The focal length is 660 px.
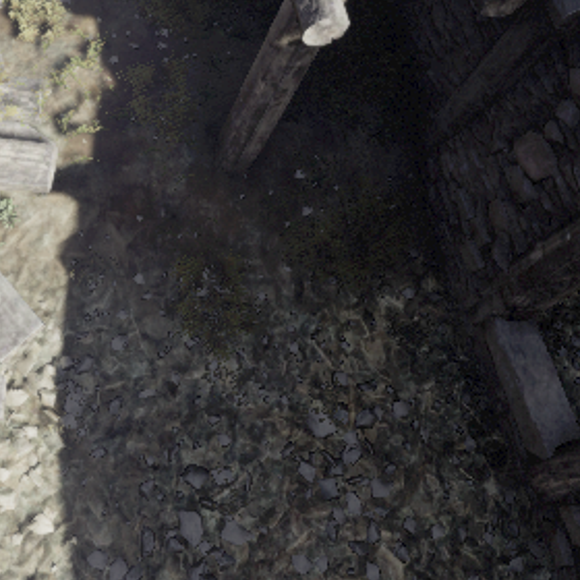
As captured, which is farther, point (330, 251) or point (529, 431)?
point (330, 251)

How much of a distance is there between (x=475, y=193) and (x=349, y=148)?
1328 mm

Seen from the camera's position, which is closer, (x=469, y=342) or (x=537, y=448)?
(x=537, y=448)

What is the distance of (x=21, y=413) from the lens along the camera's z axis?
6.32m

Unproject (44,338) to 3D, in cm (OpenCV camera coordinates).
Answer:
(-245, 47, 648)

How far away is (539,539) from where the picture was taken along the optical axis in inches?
296

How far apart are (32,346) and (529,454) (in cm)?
464

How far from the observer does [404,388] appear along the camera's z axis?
753 cm

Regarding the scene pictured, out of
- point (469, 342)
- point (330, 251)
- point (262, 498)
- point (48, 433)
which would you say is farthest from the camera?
point (469, 342)

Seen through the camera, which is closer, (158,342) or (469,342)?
(158,342)

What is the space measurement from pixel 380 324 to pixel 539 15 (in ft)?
11.5

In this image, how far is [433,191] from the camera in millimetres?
7297

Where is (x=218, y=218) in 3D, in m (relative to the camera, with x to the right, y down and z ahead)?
(-0.77, -0.77, 6.96)

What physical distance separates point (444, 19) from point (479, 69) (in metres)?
0.88

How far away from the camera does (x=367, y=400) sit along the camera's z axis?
291 inches

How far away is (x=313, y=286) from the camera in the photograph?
7398mm

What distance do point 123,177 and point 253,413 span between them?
8.85ft

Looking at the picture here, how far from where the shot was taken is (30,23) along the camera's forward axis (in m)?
6.51

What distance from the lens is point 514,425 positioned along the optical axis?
22.4 ft

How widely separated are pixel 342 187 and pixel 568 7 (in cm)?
294

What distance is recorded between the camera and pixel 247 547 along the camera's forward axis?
666cm

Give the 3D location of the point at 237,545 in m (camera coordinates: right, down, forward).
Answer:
(-0.55, 2.26, 6.63)

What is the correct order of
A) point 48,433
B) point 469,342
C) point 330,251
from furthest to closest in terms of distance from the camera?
point 469,342
point 330,251
point 48,433
